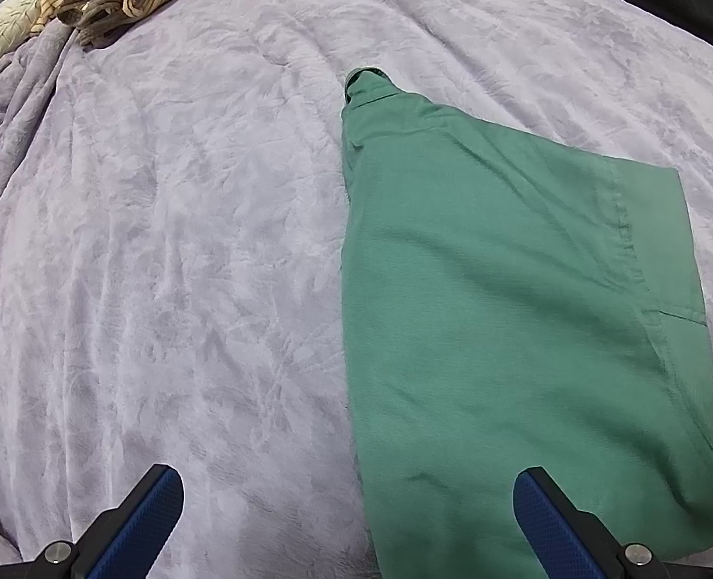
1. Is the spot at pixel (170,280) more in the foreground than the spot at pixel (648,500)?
Nope
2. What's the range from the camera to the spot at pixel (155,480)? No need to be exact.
Around 3 inches
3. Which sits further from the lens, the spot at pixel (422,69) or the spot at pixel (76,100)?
The spot at pixel (76,100)
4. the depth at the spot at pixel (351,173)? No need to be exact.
Around 12 inches
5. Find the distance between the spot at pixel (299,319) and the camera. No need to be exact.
Around 10 inches
